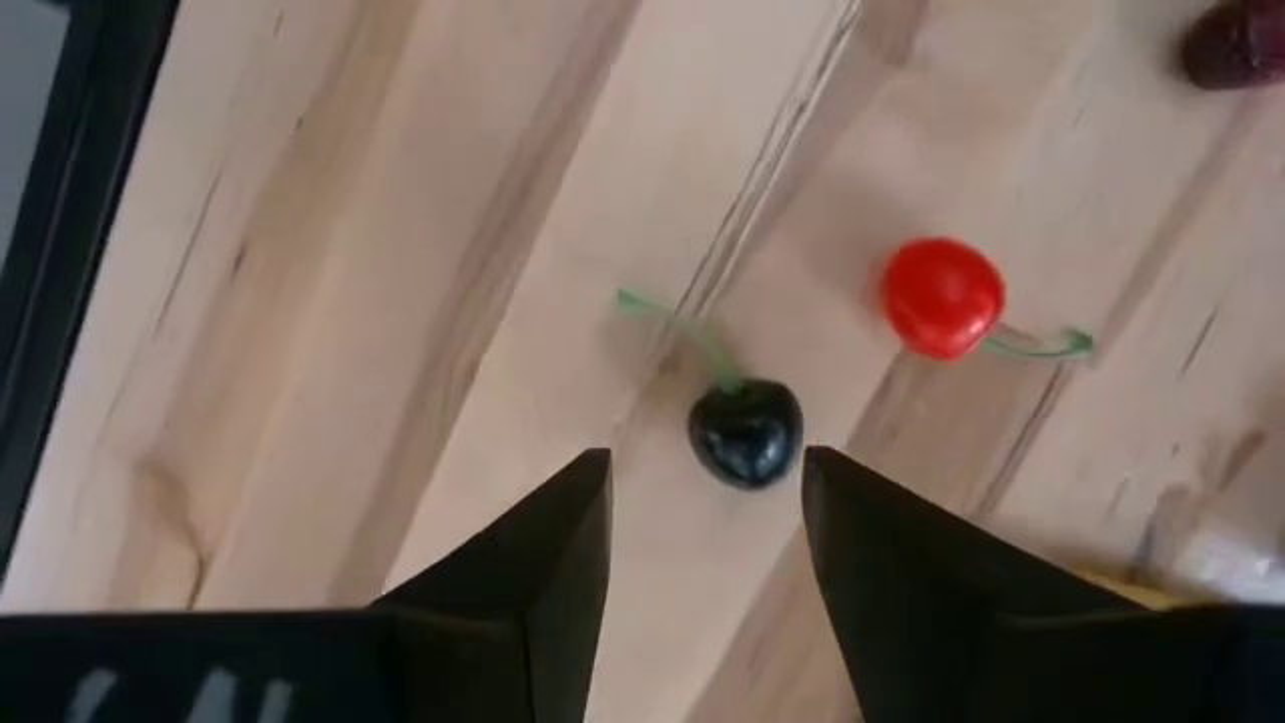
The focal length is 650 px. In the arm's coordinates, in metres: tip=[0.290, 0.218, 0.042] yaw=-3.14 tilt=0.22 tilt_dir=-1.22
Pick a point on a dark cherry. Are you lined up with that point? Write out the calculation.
Dark cherry: pixel (747, 434)
Where the gripper would land: (715, 424)
Gap right in the image: about 0.007 m
Gap up in the image: about -0.002 m
Image right, in the arm's axes = (cos(yaw), sin(yaw)) = (cos(-3.14), sin(-3.14)) = (-1.000, -0.002)
Image up, in the arm's axes = (-sin(yaw), cos(yaw)) = (0.002, -1.000)
Move = gap right * image right + gap up * image up = 0.007 * (-1.000, -0.002) + (-0.002) * (0.002, -1.000) = (-0.007, 0.002) m
Target = tip + move = (0.290, 0.218) + (-0.007, 0.002) = (0.283, 0.220) m
Distance to move = sqrt((-0.007)^2 + 0.002^2) = 0.007 m
Lined up (within 0.02 m)? 0.007 < 0.02, so yes
